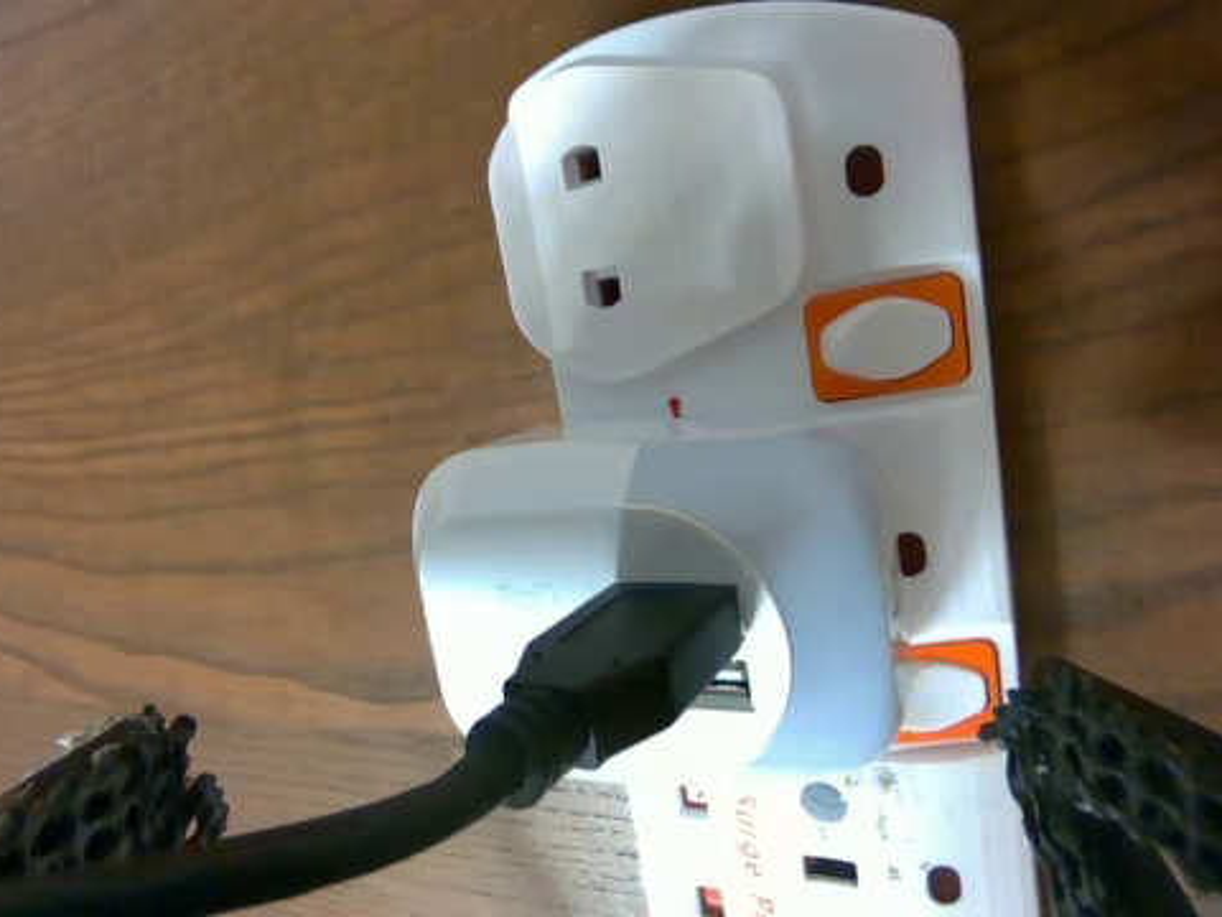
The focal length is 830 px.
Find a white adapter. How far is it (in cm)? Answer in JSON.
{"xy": [729, 166], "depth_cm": 11.4}
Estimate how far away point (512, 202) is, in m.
0.13
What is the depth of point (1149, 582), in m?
0.13
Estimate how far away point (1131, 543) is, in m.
0.13
